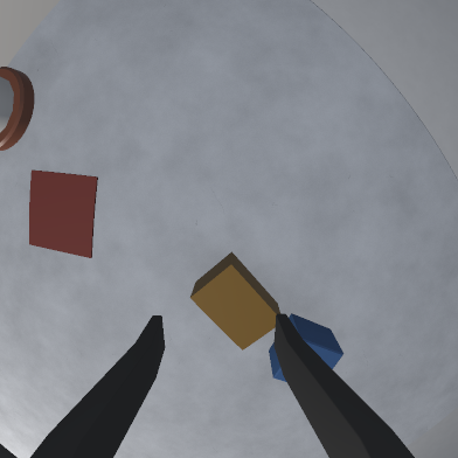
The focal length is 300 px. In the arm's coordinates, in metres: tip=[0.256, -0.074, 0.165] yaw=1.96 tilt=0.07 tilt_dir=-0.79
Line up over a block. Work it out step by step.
Block: at (236, 302)
Going straight down, the gripper lands at: (227, 250)
Offset right in the picture ≈ 0.007 m
Offset up in the picture ≈ -0.032 m
Picture right, in the arm's axes = (cos(yaw), sin(yaw)) = (cos(1.96), sin(1.96)) = (-0.379, 0.925)
Picture up, in the arm's axes = (-sin(yaw), cos(yaw)) = (-0.925, -0.379)
Move = offset right × picture right + offset up × picture up = 0.007 × (-0.379, 0.925) + (-0.032) × (-0.925, -0.379) = (0.027, 0.019) m
Target = tip + move = (0.256, -0.074) + (0.027, 0.019) = (0.283, -0.055) m
Distance to move = √(0.027² + 0.019²) = 0.033 m
Lined up to begin with (within 0.02 m)? 0.033 ≥ 0.02, so no
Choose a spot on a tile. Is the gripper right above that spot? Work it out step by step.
Tile: at (62, 212)
Going straight down, the gripper lands at: (227, 250)
Offset right in the picture ≈ -0.156 m
Offset up in the picture ≈ 0.039 m
Picture right, in the arm's axes = (cos(yaw), sin(yaw)) = (cos(1.96), sin(1.96)) = (-0.379, 0.925)
Picture up, in the arm's axes = (-sin(yaw), cos(yaw)) = (-0.925, -0.379)
Move = offset right × picture right + offset up × picture up = -0.156 × (-0.379, 0.925) + 0.039 × (-0.925, -0.379) = (0.023, -0.159) m
Target = tip + move = (0.256, -0.074) + (0.023, -0.159) = (0.279, -0.233) m
Distance to move = √(0.023² + (-0.159)²) = 0.161 m
Lined up (within 0.02 m)? 0.161 ≥ 0.02, so no
